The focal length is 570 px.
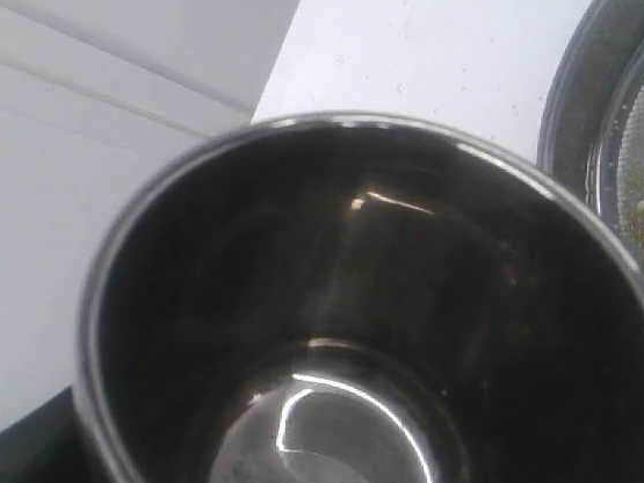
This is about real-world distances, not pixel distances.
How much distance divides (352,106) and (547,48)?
13.2 centimetres

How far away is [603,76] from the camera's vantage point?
0.220 meters

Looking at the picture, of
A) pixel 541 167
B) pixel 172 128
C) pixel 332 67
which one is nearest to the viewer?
pixel 541 167

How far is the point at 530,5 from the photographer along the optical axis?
0.293m

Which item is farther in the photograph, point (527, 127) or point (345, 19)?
point (345, 19)

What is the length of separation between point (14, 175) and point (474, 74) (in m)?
0.344

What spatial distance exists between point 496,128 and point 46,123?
32.8 centimetres

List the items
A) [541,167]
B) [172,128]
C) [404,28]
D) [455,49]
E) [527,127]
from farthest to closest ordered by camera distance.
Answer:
[172,128] > [404,28] > [455,49] > [527,127] > [541,167]

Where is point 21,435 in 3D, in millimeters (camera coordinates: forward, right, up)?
(71, -36, -24)

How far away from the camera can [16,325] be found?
19.44 inches

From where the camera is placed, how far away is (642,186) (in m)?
0.227

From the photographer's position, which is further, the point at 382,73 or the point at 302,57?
the point at 302,57

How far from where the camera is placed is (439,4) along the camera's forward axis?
1.112 ft

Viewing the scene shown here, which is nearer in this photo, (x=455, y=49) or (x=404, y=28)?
(x=455, y=49)

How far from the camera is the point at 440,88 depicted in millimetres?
327

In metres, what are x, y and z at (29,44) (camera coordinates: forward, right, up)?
(0.398, -0.202, 0.136)

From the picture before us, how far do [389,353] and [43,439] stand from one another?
0.084 meters

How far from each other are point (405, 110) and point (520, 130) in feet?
0.263

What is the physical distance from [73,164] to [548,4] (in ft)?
1.173

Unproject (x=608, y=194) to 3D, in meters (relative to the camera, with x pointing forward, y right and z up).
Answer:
(0.229, 0.115, 0.019)

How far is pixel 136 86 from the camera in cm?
44.5

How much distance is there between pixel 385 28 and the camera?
1.208 ft

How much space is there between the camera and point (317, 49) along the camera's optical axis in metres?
0.418
